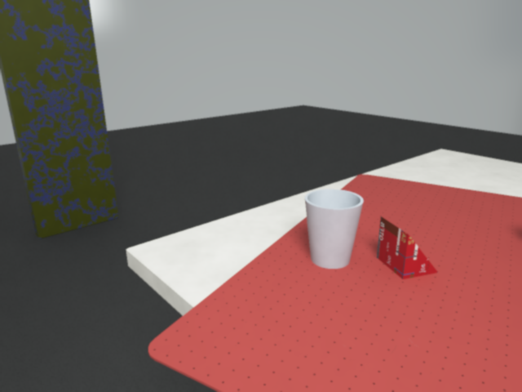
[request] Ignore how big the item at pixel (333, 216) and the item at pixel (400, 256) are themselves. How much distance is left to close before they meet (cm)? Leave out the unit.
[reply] 2.7
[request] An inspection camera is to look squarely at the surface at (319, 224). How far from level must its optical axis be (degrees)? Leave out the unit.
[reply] 7
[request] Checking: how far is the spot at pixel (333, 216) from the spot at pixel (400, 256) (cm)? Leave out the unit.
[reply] 8.8
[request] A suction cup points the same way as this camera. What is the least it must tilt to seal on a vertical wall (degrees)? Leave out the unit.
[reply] 20
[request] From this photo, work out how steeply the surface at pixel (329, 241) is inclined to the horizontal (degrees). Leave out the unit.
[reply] 83
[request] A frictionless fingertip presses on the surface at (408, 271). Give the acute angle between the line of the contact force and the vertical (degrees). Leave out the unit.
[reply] 90
